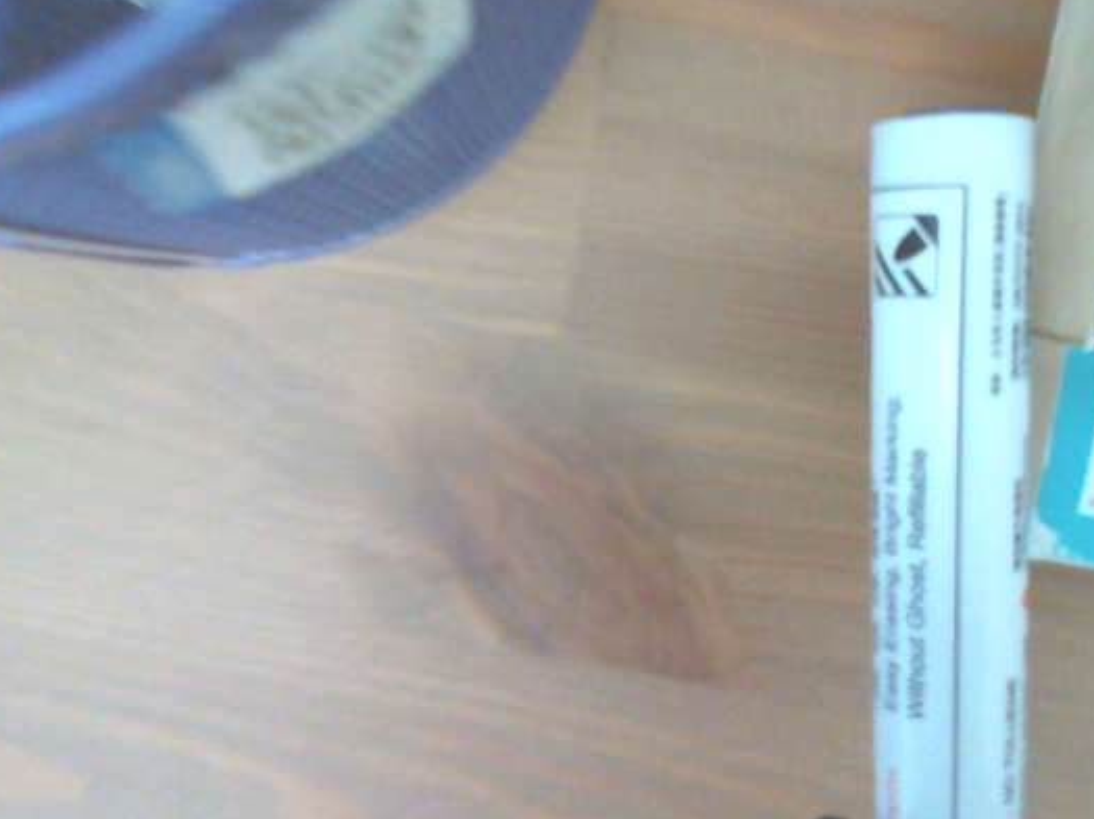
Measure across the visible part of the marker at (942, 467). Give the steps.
Physical size ≈ 1.5 cm
Opposite edges: (872, 467), (1024, 467)
Size in pixels = 1024 − 872 = 152 px
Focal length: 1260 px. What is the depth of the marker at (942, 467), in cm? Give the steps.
Depth = focal length × physical size / size in pixels = 1260 × 1.5 / 152 = 12.4 cm
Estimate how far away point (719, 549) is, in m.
0.185
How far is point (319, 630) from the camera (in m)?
0.183
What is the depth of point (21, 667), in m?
0.182
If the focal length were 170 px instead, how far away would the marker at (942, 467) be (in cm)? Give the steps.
Depth = focal length × physical size / size in pixels = 170 × 1.5 / 152 = 1.7 cm
